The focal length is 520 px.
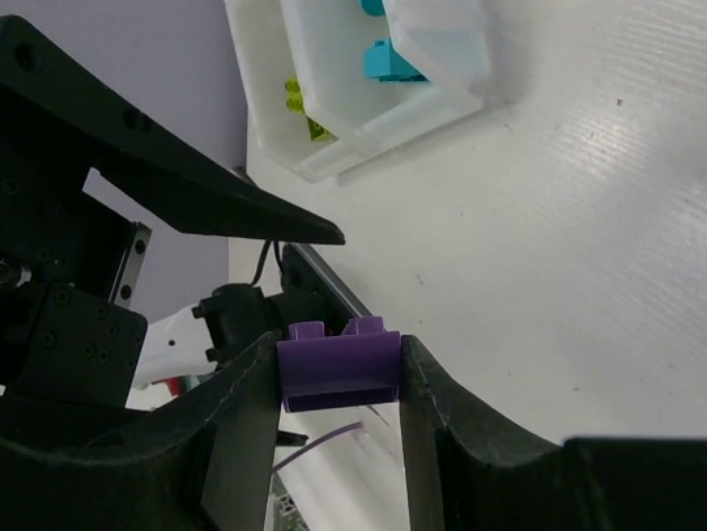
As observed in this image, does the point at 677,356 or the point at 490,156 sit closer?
the point at 677,356

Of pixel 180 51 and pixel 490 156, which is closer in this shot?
pixel 490 156

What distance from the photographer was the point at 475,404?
0.091 metres

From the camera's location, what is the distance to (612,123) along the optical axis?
0.910 feet

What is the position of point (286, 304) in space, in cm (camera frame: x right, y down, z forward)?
(-7.4, 4.3, 57.0)

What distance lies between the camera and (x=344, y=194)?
534 mm

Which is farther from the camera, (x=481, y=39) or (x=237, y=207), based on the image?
(x=481, y=39)

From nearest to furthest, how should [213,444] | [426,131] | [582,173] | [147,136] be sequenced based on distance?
[213,444] < [147,136] < [582,173] < [426,131]

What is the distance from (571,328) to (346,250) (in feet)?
0.910

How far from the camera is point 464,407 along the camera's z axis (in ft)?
0.293

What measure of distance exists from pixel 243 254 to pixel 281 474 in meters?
0.427

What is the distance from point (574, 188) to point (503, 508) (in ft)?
0.956

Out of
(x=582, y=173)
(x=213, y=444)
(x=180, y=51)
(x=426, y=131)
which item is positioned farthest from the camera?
(x=180, y=51)

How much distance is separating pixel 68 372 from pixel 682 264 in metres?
0.283

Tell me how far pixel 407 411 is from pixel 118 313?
0.411 ft

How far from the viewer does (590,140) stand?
29.1cm

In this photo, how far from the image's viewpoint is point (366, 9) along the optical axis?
38.5 cm

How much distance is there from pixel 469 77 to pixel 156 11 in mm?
461

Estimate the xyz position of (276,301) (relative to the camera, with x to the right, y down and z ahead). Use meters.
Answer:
(-0.085, 0.040, 0.569)

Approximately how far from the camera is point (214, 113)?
0.727m

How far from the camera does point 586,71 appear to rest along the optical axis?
0.932 ft

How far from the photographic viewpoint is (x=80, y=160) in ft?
0.547

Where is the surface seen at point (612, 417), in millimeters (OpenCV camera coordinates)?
(162, 95, 314)
